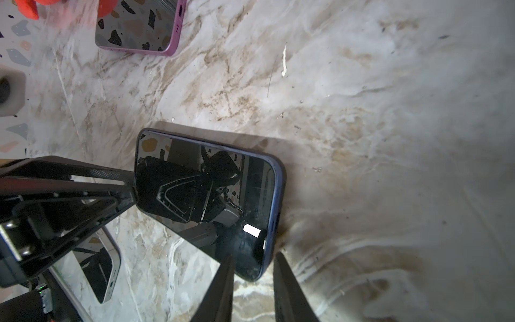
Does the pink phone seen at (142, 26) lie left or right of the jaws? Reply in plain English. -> The answer is left.
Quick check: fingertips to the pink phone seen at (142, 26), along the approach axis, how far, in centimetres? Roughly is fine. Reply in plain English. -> About 15 cm, forward only.
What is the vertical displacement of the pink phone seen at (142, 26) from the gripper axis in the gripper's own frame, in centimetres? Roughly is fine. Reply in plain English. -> 12 cm up in the tool frame.
